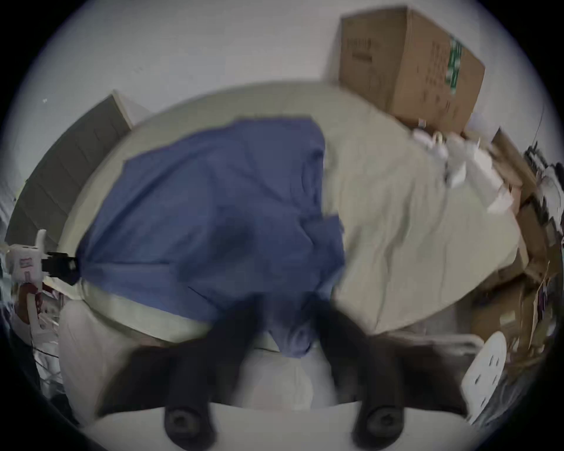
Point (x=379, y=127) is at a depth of 29.1 cm.
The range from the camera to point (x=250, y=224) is 17.2 cm.
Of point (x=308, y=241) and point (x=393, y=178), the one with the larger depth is point (x=393, y=178).
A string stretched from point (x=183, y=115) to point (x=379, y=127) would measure 56.6 cm.
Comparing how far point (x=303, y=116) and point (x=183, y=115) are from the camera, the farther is point (x=183, y=115).
